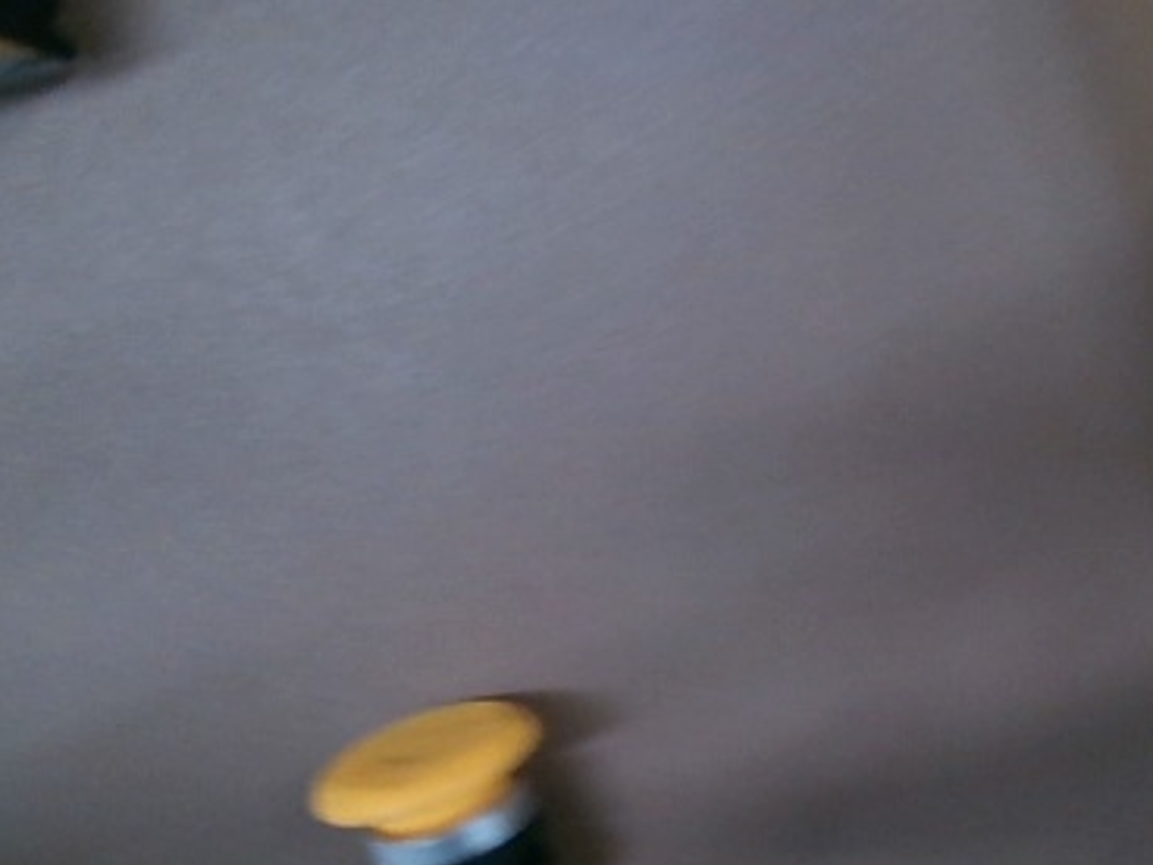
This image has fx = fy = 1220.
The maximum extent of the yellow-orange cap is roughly 4cm.
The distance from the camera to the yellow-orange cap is 20cm.
